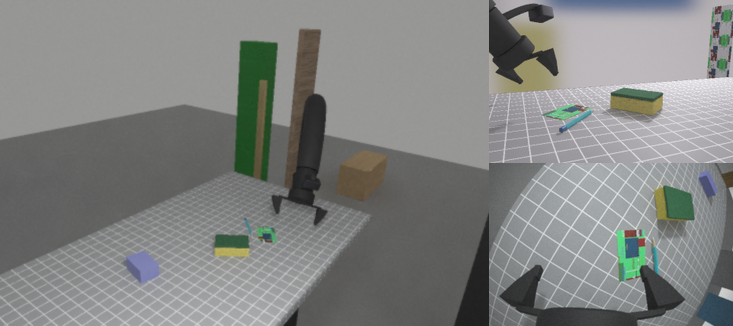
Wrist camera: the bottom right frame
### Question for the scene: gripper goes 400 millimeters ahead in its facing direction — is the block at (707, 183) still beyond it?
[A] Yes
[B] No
B

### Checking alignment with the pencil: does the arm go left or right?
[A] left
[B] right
B

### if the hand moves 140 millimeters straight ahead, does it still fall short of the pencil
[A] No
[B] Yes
A

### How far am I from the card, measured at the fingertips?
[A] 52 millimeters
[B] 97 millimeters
B

